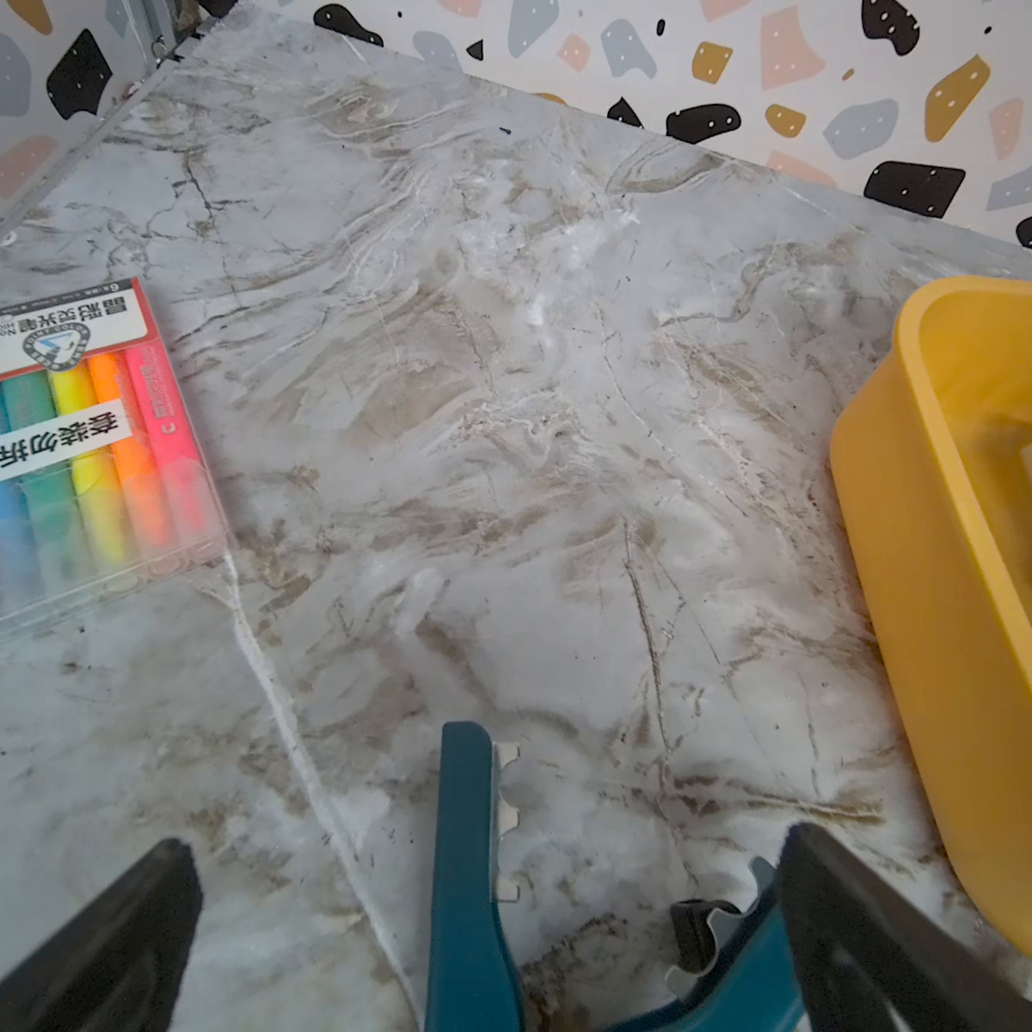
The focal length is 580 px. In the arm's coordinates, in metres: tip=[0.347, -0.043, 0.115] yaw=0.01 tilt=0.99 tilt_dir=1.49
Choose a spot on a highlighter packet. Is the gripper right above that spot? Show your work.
Highlighter packet: pixel (53, 446)
Spot straight below the gripper: (440, 873)
Gap right in the picture: about -0.149 m
Gap up in the picture: about 0.131 m
Picture right, in the arm's axes = (cos(yaw), sin(yaw)) = (cos(0.01), sin(0.01)) = (1.000, 0.010)
Picture up, in the arm's axes = (-sin(yaw), cos(yaw)) = (-0.010, 1.000)
Move = gap right * picture right + gap up * picture up = -0.149 * (1.000, 0.010) + 0.131 * (-0.010, 1.000) = (-0.150, 0.130) m
Target = tip + move = (0.347, -0.043) + (-0.150, 0.130) = (0.197, 0.087) m
Length of the move = sqrt((-0.150)^2 + 0.130^2) = 0.198 m
Lined up (within 0.02 m)? 0.198 >= 0.02, so no
